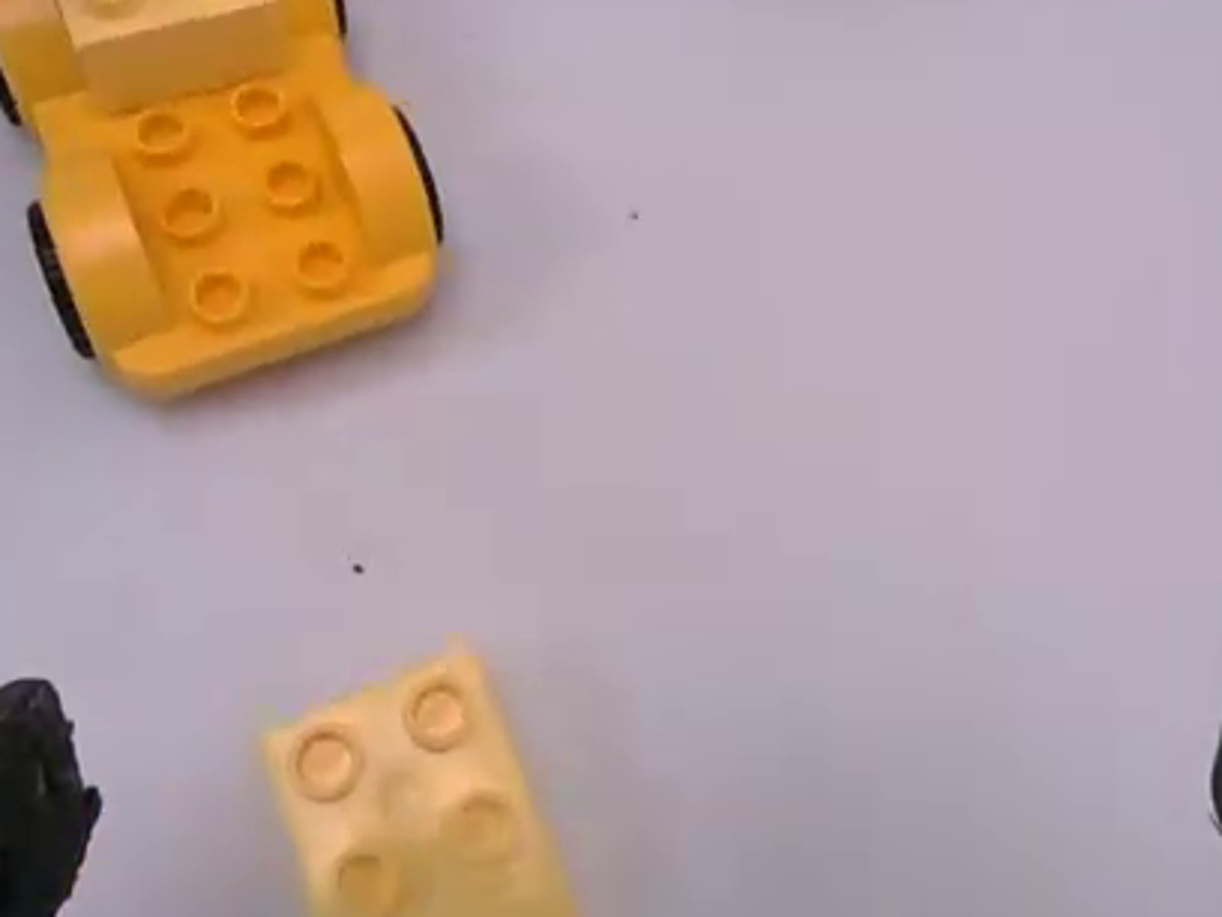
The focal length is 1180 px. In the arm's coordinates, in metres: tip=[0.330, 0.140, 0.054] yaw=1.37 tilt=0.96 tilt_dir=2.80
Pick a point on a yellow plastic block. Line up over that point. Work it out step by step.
Yellow plastic block: at (429, 852)
Going straight down, the gripper lands at: (543, 821)
Error right in the picture: about -0.014 m
Error up in the picture: about -0.004 m
Picture right, in the arm's axes = (cos(yaw), sin(yaw)) = (cos(1.37), sin(1.37)) = (0.199, 0.980)
Picture up, in the arm's axes = (-sin(yaw), cos(yaw)) = (-0.980, 0.199)
Move = error right * picture right + error up * picture up = -0.014 * (0.199, 0.980) + (-0.004) * (-0.980, 0.199) = (0.001, -0.015) m
Target = tip + move = (0.330, 0.140) + (0.001, -0.015) = (0.331, 0.125) m
Distance to move = sqrt(0.001^2 + (-0.015)^2) = 0.015 m
Lined up before moving (within 0.02 m)? 0.015 < 0.02, so yes
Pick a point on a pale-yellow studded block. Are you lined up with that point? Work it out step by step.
Pale-yellow studded block: at (169, 4)
Going straight down, the gripper lands at: (543, 821)
Error right in the picture: about -0.065 m
Error up in the picture: about 0.114 m
Picture right, in the arm's axes = (cos(yaw), sin(yaw)) = (cos(1.37), sin(1.37)) = (0.199, 0.980)
Picture up, in the arm's axes = (-sin(yaw), cos(yaw)) = (-0.980, 0.199)
Move = error right * picture right + error up * picture up = -0.065 * (0.199, 0.980) + 0.114 * (-0.980, 0.199) = (-0.125, -0.041) m
Target = tip + move = (0.330, 0.140) + (-0.125, -0.041) = (0.205, 0.099) m
Distance to move = sqrt((-0.125)^2 + (-0.041)^2) = 0.132 m
Lined up (within 0.02 m)? 0.132 >= 0.02, so no
